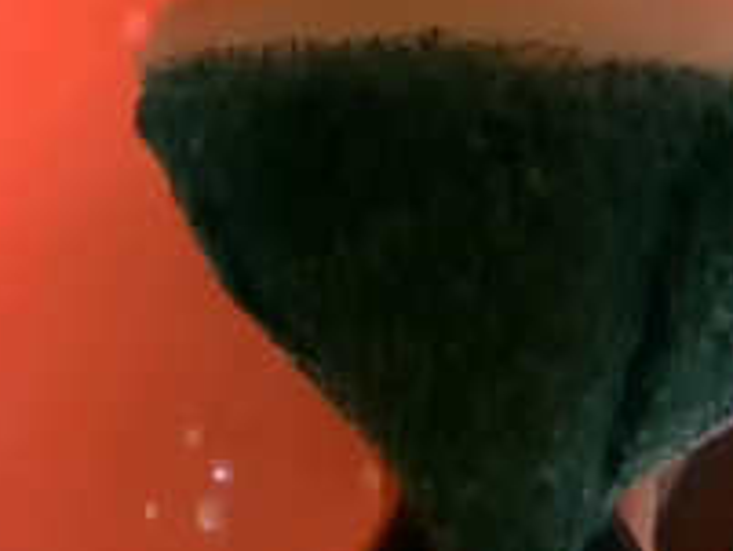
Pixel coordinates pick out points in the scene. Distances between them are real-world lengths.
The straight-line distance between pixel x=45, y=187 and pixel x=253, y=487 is 2.8 inches.
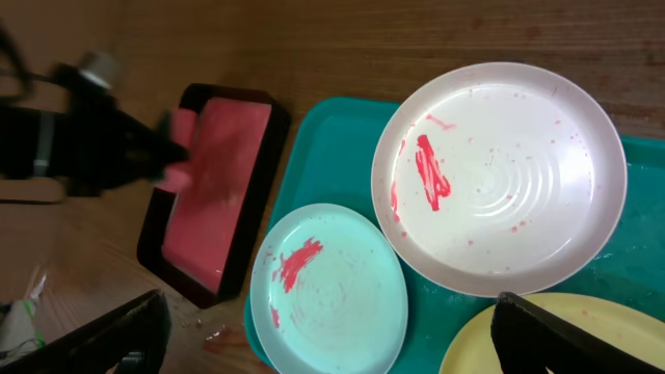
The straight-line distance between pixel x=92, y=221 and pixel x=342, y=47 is 22.8 inches.
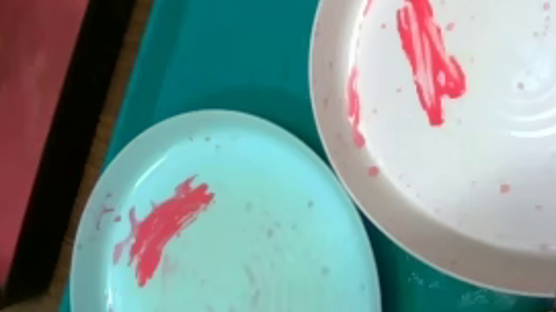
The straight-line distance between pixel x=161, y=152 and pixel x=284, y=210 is 3.2 inches.
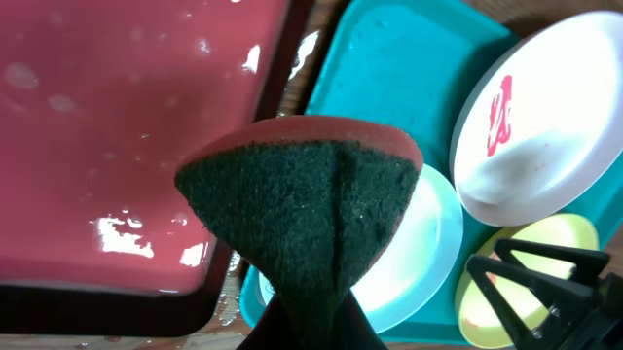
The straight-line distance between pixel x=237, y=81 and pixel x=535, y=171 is 11.4 inches.
